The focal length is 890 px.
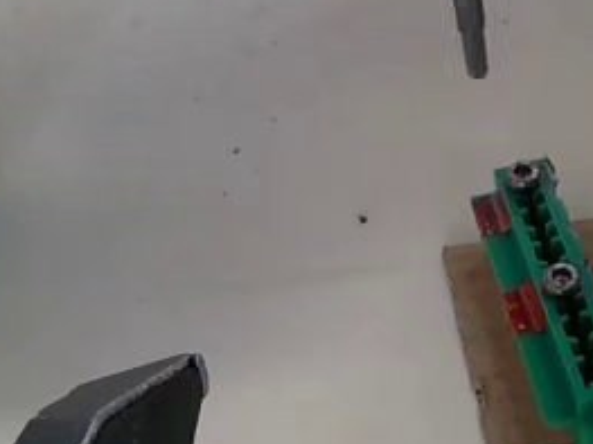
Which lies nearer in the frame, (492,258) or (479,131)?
(492,258)

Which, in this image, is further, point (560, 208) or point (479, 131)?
point (479, 131)

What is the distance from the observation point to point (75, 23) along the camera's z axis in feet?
0.67

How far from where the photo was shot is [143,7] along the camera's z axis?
0.21 m

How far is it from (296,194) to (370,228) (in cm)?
1.6

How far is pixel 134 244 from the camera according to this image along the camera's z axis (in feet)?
0.53

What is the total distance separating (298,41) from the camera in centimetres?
19.0

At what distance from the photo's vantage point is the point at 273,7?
0.651ft

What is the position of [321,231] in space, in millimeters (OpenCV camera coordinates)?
(5, 2, 156)

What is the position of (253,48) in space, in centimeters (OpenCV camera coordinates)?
(-0.8, -3.5, 19.1)

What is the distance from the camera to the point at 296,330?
14.3 cm

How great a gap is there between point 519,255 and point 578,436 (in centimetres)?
3.1

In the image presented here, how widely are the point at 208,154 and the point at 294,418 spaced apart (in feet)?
0.20

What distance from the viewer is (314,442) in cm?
12.9

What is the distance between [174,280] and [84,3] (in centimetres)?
8.4

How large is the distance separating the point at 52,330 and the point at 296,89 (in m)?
0.07

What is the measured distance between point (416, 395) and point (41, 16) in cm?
12.7

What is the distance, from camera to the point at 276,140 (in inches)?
6.78

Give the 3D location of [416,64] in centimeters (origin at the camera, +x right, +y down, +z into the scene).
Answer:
(2.4, -3.1, 17.9)

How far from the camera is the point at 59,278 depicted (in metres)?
0.16
